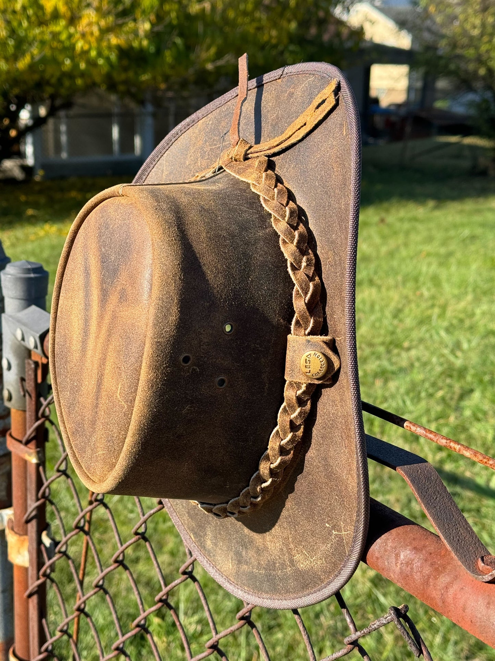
Tell me how long the hat brim is, end to end.
13.9 inches.
What is the depth value of the leather tab with snap?
24.8 inches.
Do you know how wide the leather tab with snap is?
1.3 inches.
From the image, estimate how long the leather cowboy hat at [228, 335] really is.
13.5 inches.
Please report the distance between the lens and the leather cowboy hat at [228, 335].
25.3 inches.
